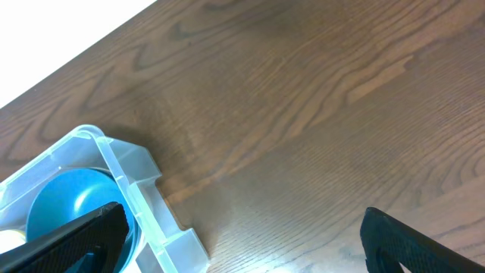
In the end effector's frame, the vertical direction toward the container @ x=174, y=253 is down.
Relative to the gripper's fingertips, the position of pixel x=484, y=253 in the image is lower.
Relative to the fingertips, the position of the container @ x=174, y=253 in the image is lower.
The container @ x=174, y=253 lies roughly 26.2 centimeters from the fingertips.
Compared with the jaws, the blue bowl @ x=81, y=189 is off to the left.
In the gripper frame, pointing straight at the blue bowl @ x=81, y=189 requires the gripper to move down.
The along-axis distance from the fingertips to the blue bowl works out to 24.5 centimeters.
